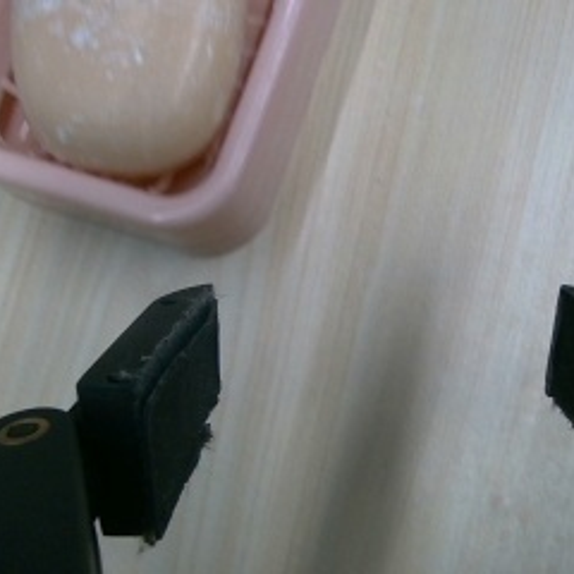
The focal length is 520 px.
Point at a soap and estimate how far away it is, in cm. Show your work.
Position in the image: (125, 65)
Edge pixels: (17, 88), (237, 88)
Apparent size = 237 - 17 = 220 px
Real size ≈ 5.1 cm
Depth = focal length · real size / apparent size = 520 · 5.1 / 220 = 12.1 cm
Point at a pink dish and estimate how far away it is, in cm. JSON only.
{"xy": [199, 209], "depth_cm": 12.4}
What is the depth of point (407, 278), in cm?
15.5
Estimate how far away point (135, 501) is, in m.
0.069
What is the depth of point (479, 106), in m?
0.159
